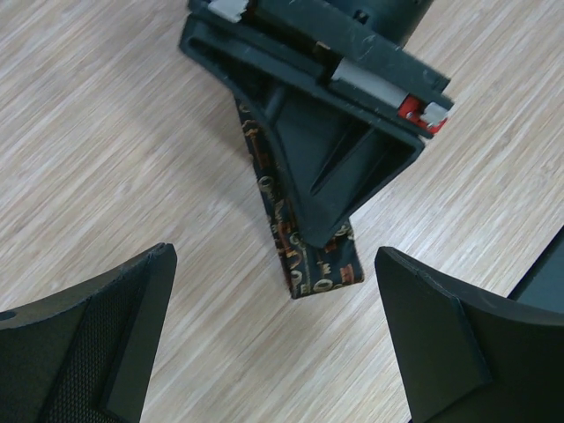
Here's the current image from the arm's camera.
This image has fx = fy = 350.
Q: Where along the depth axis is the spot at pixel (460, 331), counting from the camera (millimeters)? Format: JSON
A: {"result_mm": 82}
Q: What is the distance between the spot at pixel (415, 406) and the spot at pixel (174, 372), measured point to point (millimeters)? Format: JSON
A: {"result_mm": 137}
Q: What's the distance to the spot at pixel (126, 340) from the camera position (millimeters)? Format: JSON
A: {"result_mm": 103}
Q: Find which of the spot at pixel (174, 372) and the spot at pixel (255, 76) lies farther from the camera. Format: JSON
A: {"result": "spot at pixel (174, 372)"}
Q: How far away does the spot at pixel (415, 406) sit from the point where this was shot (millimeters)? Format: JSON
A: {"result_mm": 110}
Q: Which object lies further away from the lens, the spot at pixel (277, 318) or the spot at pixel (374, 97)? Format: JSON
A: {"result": "spot at pixel (277, 318)"}
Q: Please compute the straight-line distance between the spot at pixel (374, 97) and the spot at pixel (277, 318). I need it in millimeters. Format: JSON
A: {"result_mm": 134}
